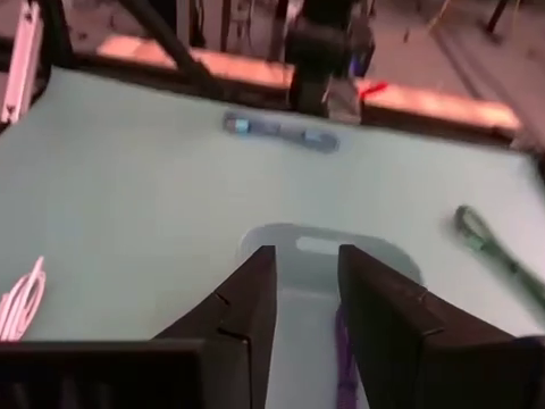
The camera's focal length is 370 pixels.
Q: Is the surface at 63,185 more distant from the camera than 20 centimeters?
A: Yes
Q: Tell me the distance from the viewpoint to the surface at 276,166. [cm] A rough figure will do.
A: It's roughly 46 centimeters from the lens.
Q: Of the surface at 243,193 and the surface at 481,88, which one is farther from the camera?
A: I think the surface at 481,88.
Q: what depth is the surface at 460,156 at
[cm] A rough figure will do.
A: 53 centimeters from the camera.
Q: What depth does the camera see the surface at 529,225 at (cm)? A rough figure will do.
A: Estimated at 45 centimeters.
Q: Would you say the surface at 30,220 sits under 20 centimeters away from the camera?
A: No
